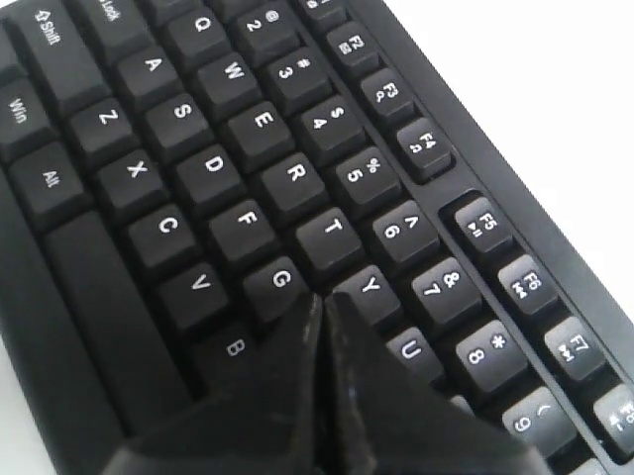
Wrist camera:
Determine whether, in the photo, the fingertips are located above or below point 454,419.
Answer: above
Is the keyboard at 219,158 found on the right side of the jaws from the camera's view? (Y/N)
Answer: N
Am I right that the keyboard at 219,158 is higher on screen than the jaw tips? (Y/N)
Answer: Y
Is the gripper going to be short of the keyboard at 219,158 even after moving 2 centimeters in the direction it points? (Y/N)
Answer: Y
